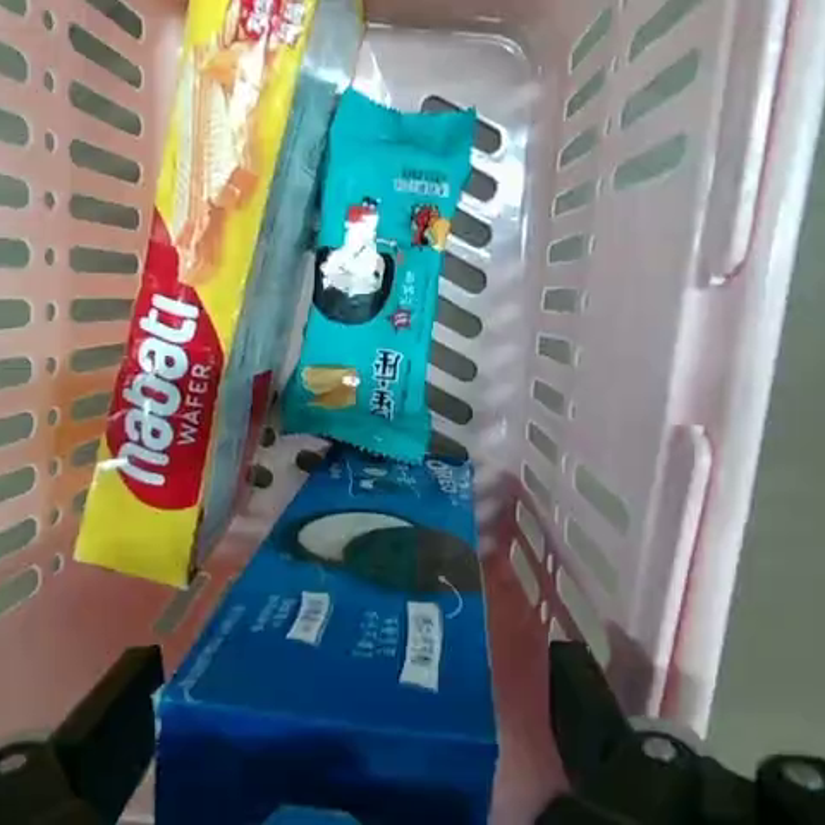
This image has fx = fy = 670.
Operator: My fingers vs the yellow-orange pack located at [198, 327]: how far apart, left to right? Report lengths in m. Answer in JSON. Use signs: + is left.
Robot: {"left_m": 0.05}
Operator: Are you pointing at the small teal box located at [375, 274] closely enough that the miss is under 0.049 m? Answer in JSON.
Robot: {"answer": false}
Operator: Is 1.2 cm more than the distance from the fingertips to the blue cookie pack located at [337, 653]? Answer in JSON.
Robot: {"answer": false}
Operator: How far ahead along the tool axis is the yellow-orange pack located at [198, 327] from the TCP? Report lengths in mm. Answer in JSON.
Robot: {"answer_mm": 33}
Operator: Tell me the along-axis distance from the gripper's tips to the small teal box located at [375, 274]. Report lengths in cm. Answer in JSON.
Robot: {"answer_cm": 9}
